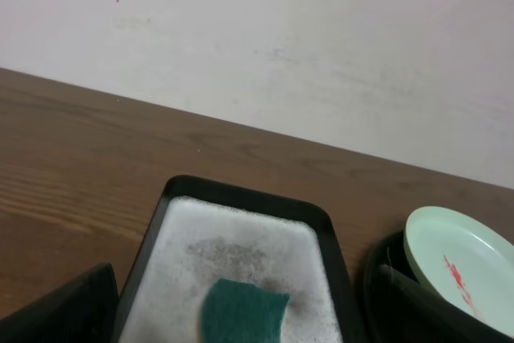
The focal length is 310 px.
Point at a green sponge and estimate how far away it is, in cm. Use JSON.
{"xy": [243, 309], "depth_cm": 23.9}
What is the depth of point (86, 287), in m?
0.078
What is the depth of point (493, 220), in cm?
55.3
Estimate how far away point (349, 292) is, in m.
0.297
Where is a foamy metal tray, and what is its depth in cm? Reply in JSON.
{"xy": [232, 232], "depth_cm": 33.4}
